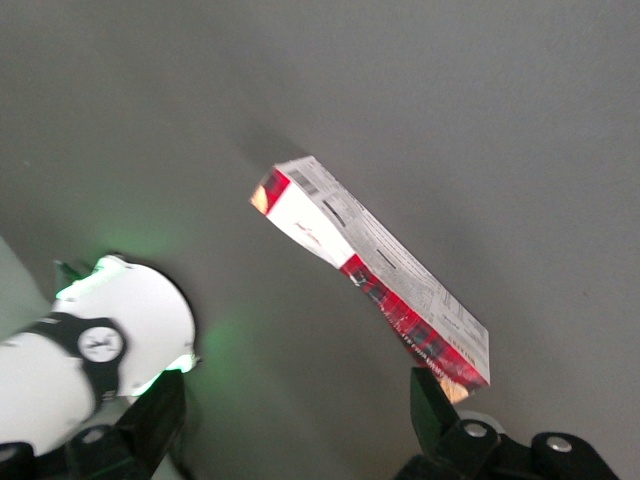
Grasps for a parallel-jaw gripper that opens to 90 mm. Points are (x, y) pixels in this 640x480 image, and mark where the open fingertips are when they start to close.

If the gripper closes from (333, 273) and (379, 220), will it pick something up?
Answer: Yes

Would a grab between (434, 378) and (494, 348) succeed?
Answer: No

